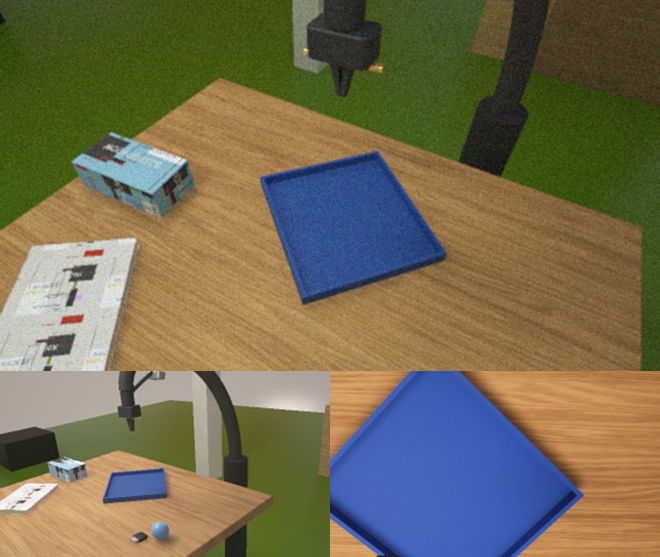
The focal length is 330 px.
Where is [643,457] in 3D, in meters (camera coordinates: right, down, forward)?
(0.156, -0.008, 0.372)

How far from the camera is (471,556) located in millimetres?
375

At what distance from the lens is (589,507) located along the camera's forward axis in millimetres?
382

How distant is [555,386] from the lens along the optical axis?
1.095 feet

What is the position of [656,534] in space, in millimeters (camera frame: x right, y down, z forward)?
(182, 80, 406)

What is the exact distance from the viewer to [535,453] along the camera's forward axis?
0.33 meters

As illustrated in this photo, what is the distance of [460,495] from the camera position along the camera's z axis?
0.35 metres

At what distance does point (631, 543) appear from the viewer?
0.40m

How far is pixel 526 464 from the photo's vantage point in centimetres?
35.1

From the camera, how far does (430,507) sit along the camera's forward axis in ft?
1.15

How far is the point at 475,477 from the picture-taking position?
347 millimetres
